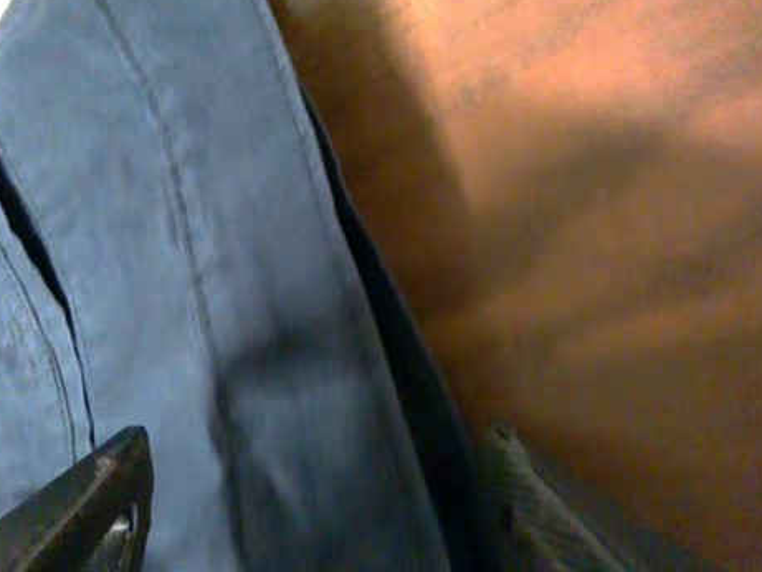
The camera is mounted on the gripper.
Question: Project the fingertip-to-cloth seen at column 96, row 283 vector onto the approach axis: how long is it in cm? Roughly is fine. Leave out the unit.
Answer: 8

Question: left or right for the cloth seen at column 96, row 283
Answer: left

